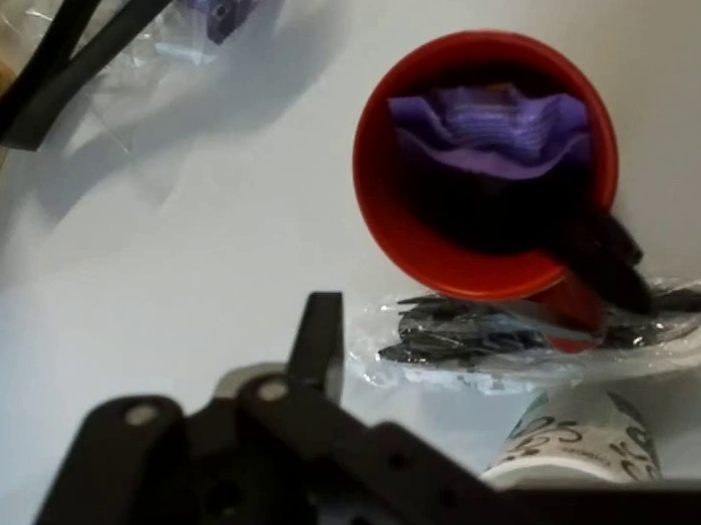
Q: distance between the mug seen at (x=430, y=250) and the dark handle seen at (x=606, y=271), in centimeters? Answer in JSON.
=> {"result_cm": 6.6}
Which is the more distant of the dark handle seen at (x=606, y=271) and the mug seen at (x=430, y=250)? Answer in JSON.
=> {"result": "mug"}
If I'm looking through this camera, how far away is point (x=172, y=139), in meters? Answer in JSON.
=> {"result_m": 0.404}
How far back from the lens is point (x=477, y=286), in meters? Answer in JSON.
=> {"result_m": 0.251}
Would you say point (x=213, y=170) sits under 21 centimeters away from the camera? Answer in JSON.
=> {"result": false}
